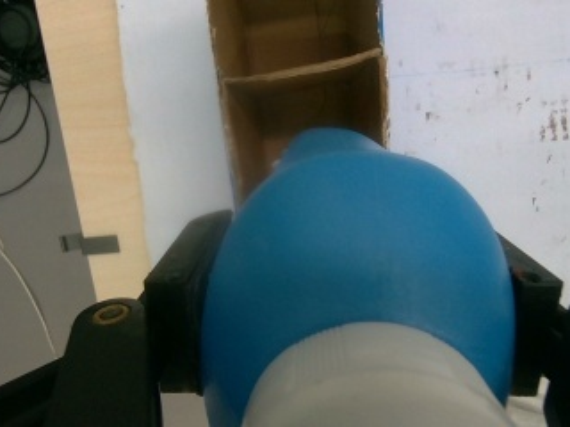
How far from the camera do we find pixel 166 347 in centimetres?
7.8

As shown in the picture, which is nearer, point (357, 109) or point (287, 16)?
point (357, 109)

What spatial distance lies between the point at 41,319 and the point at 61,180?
0.454m

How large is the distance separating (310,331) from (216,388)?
2.4cm

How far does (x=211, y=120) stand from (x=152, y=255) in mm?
167

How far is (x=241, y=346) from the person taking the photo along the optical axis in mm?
70

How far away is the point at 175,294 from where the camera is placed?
0.075m

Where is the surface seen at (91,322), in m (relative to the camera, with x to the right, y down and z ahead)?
(-0.034, 0.019, 0.069)

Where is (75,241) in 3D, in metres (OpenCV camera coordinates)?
(-0.255, 0.034, 0.477)

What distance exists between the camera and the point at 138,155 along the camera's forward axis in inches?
16.64

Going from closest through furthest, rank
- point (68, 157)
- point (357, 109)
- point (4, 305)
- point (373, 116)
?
point (373, 116) → point (357, 109) → point (68, 157) → point (4, 305)

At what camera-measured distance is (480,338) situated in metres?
0.068

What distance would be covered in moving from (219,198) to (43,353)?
3.885 feet

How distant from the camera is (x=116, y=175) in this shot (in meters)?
0.438

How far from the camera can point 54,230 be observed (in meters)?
1.165

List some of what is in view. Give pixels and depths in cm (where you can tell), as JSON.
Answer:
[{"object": "box", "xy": [301, 91]}, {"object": "bottle", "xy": [358, 274], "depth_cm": 6.6}]

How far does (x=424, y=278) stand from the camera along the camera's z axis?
6.7 cm

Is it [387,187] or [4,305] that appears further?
[4,305]
